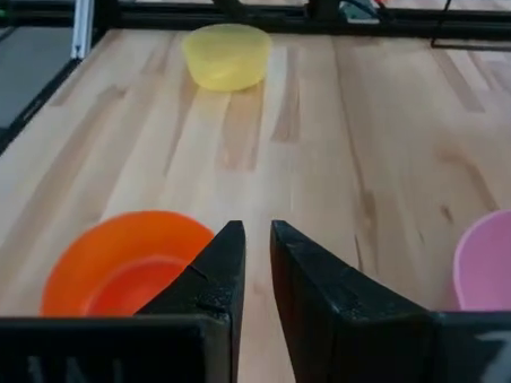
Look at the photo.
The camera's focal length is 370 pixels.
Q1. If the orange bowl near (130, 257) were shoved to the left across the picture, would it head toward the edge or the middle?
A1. the edge

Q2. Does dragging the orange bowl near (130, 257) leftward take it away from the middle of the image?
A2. yes

